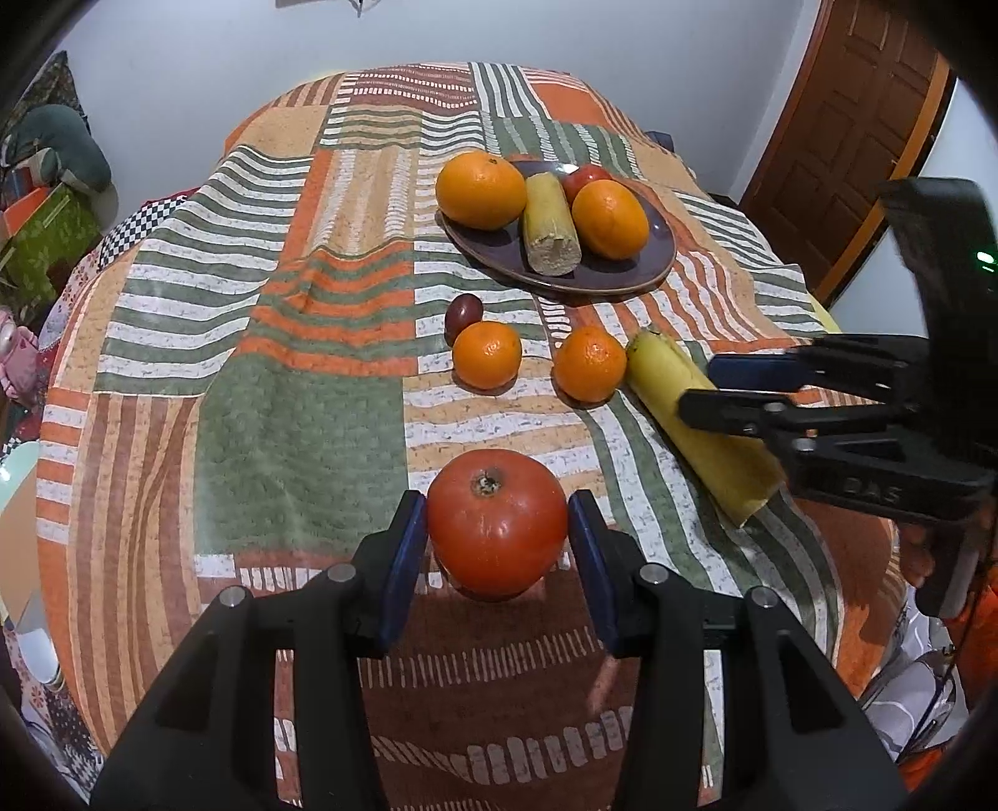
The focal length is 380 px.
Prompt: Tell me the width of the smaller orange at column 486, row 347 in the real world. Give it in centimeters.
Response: ~3.3 cm

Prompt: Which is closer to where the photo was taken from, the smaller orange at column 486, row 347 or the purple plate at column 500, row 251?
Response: the smaller orange

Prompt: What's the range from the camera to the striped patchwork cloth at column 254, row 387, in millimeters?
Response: ~158 mm

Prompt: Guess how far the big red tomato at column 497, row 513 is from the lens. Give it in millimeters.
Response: ~105 mm

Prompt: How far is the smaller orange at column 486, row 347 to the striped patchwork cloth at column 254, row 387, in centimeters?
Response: ~11.5 cm

